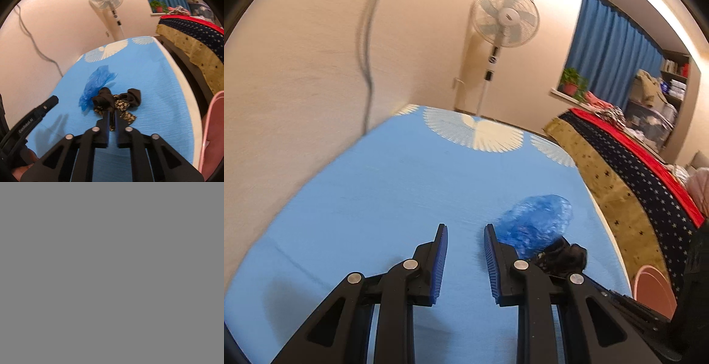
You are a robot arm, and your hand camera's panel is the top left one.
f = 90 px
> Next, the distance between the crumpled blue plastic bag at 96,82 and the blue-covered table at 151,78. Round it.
The Euclidean distance from the crumpled blue plastic bag at 96,82 to the blue-covered table at 151,78 measures 11 cm.
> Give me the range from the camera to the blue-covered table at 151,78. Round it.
Looking through the camera, the blue-covered table at 151,78 is about 17 cm away.
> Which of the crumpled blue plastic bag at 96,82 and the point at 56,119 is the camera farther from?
Comparing the point at 56,119 and the crumpled blue plastic bag at 96,82, the more distant object is the point at 56,119.
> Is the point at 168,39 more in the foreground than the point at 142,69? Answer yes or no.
No
